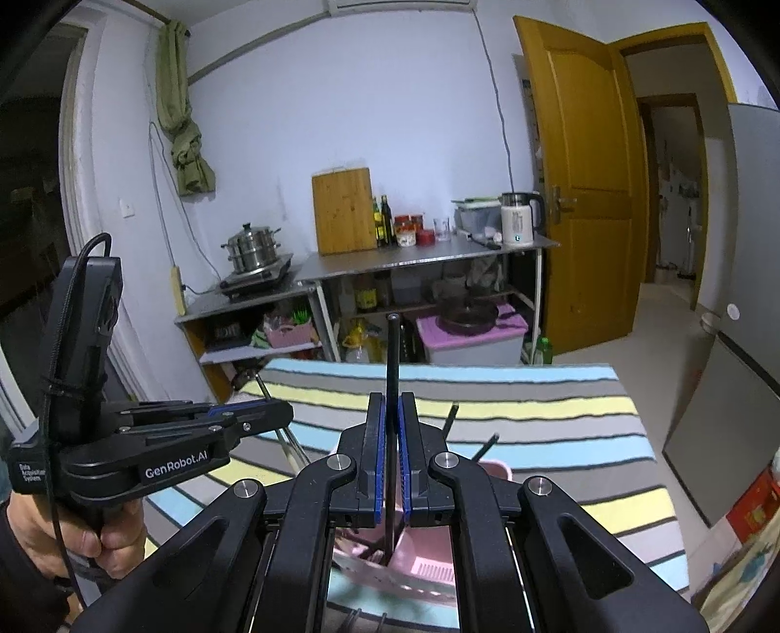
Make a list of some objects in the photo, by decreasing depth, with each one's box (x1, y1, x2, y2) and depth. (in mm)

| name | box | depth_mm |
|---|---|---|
| dark glass bottle | [381, 195, 397, 245] | 1475 |
| wooden cutting board | [312, 168, 376, 255] | 1453 |
| black frying pan | [437, 298, 516, 336] | 1391 |
| clear plastic container | [456, 200, 501, 235] | 1373 |
| pink plastic basket | [266, 319, 314, 348] | 1283 |
| stainless steel pot | [221, 223, 281, 274] | 1245 |
| white electric kettle | [501, 192, 545, 246] | 1128 |
| wooden door | [514, 17, 648, 353] | 1112 |
| pink plastic basket | [388, 460, 511, 587] | 234 |

